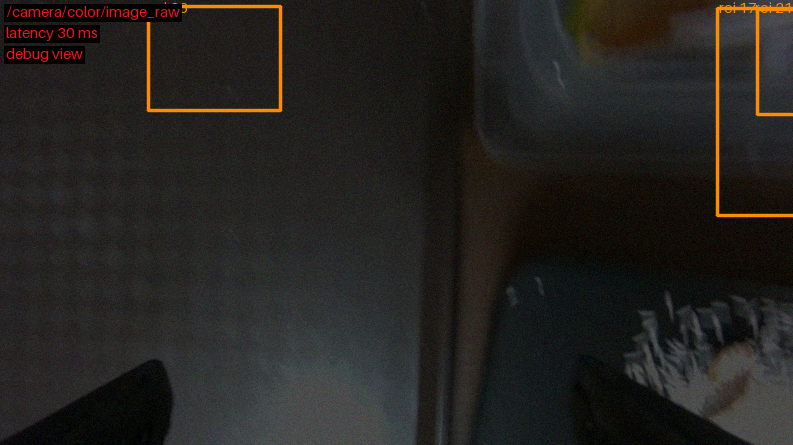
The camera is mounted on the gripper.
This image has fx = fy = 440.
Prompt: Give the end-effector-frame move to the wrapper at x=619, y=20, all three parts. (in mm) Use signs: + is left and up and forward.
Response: [-103, 79, 122]

